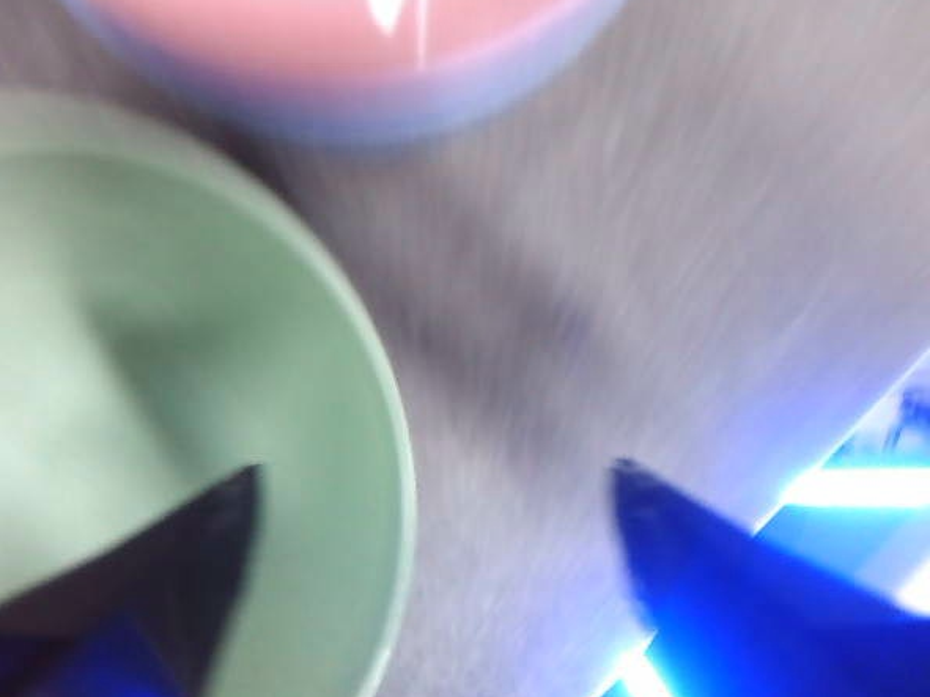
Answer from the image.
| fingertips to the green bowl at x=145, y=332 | left: 83 millimeters / up: 3 millimeters / forward: 77 millimeters |
